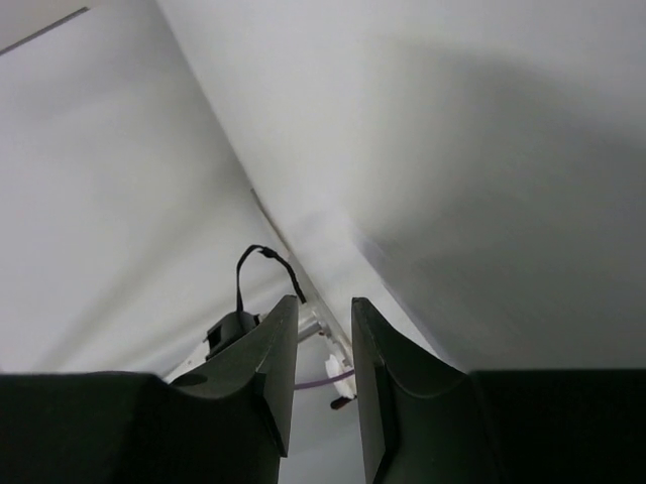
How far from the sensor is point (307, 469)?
5.127ft

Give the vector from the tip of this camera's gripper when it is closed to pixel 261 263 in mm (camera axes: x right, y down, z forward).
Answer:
(-166, 20, 832)

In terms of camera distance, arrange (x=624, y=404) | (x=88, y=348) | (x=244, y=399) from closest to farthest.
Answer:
1. (x=624, y=404)
2. (x=244, y=399)
3. (x=88, y=348)

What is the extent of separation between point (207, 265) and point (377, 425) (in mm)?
890

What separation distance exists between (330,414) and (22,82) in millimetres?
1282

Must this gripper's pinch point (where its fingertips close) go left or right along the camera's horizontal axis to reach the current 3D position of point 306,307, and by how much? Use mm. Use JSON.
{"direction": "left", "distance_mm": 33}

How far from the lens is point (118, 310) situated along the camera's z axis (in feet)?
2.91

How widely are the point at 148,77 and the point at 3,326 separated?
0.59 metres

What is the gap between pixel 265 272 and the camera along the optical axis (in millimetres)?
1001

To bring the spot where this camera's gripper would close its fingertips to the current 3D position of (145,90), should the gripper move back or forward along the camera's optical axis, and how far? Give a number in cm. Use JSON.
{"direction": "forward", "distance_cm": 53.4}

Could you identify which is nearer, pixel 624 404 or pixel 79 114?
pixel 624 404

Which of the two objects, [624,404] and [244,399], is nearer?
[624,404]

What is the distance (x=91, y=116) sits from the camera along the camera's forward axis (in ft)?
2.20

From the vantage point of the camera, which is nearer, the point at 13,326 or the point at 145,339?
the point at 13,326

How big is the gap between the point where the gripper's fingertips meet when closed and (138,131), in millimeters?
699

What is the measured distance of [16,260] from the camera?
29.29 inches

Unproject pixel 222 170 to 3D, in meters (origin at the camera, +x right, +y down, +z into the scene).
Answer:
(-0.221, -0.156, 0.814)

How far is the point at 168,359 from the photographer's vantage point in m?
1.02

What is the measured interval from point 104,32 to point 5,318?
596 mm

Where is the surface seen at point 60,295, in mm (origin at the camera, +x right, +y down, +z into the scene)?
(-561, 102, 814)

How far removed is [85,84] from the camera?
25.32 inches

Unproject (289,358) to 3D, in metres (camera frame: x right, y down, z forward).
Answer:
(-0.012, 0.033, 0.117)

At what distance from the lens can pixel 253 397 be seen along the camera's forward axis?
66 millimetres

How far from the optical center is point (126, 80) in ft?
2.18

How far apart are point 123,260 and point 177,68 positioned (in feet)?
1.33

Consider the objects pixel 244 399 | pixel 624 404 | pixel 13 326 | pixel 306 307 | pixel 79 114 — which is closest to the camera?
pixel 624 404

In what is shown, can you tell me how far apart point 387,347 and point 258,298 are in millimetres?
973
